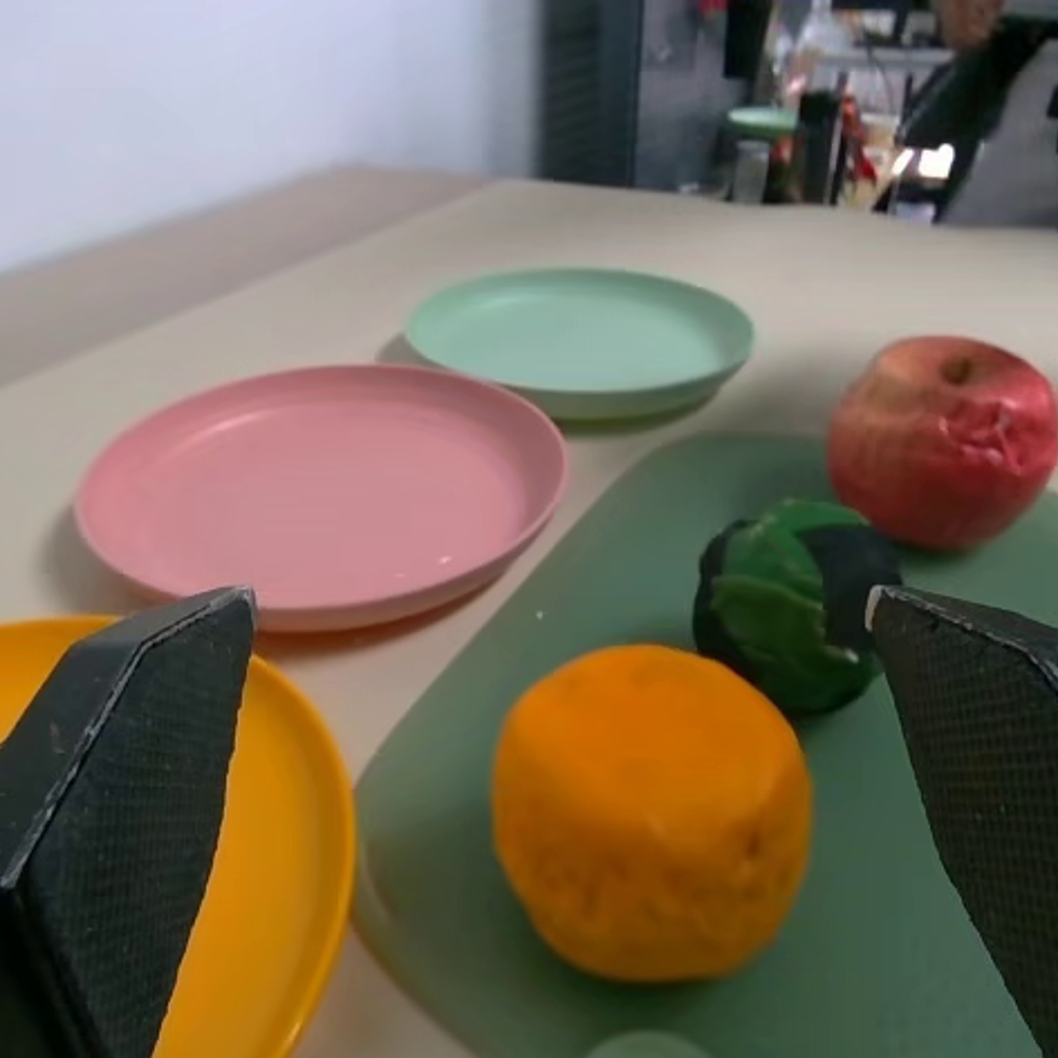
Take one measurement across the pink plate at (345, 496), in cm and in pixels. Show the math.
Physical size: about 18.4 cm
Edges: (77, 517), (562, 480)
Apparent size = sqrt((562 - 77)^2 + (517 - 480)^2) = 486 px
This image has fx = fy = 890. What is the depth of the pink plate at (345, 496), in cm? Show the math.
Depth = focal length * physical size / apparent size = 890 * 18.4 / 486 = 33.7 cm
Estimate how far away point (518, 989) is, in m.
0.191
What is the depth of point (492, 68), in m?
1.175
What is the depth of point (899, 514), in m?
0.314
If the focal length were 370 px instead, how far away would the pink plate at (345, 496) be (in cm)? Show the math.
Depth = focal length * physical size / apparent size = 370 * 18.4 / 486 = 14.0 cm
